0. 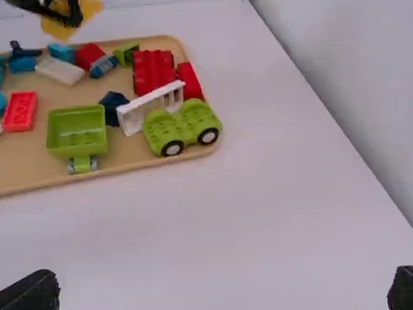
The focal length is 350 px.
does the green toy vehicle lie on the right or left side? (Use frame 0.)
left
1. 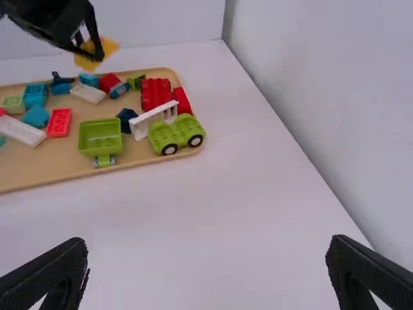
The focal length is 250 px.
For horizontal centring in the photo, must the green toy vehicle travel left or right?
right
